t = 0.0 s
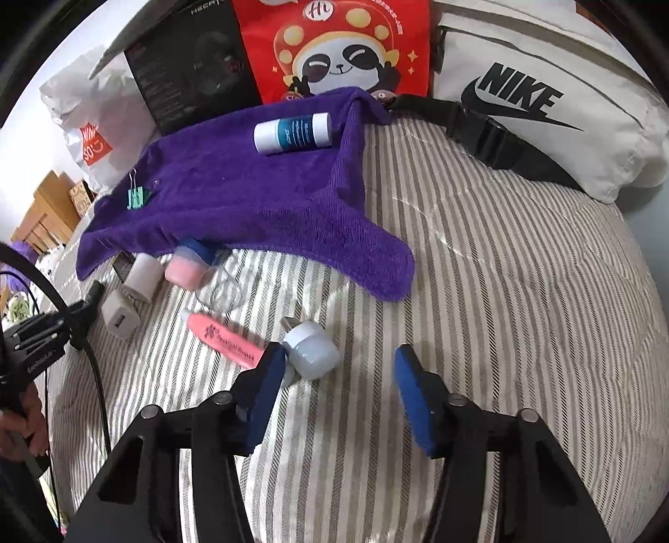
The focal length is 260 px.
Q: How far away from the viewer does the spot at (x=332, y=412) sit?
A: 123 millimeters
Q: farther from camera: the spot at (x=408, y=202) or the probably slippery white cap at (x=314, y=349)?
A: the spot at (x=408, y=202)
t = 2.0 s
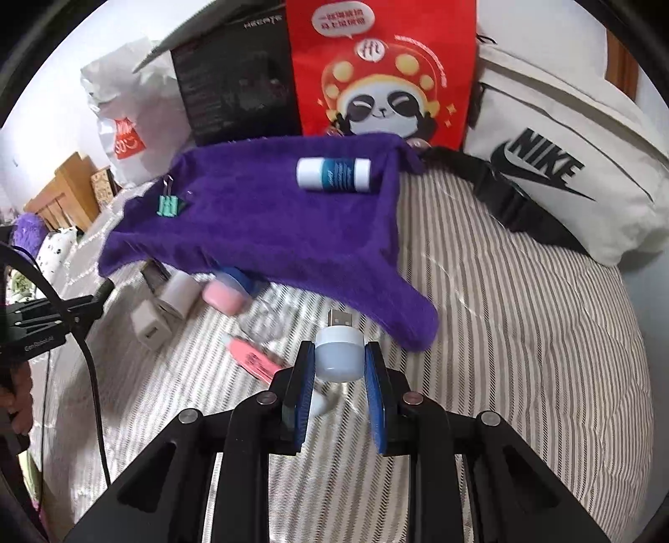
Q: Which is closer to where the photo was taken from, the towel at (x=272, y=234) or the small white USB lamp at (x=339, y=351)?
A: the small white USB lamp
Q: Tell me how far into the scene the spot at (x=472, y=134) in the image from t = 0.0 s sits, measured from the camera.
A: 196 millimeters
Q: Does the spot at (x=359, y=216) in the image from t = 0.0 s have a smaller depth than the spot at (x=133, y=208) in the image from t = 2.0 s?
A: yes
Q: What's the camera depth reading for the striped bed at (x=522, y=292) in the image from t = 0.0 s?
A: 139 millimeters
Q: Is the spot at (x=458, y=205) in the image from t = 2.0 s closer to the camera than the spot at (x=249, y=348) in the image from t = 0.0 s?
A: no
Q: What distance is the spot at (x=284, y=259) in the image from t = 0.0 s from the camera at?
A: 175 millimeters
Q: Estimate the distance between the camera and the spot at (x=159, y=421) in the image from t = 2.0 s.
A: 135 millimeters
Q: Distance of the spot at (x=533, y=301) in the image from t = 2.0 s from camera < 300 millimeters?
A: yes
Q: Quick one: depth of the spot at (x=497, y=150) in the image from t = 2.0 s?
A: 240 millimeters
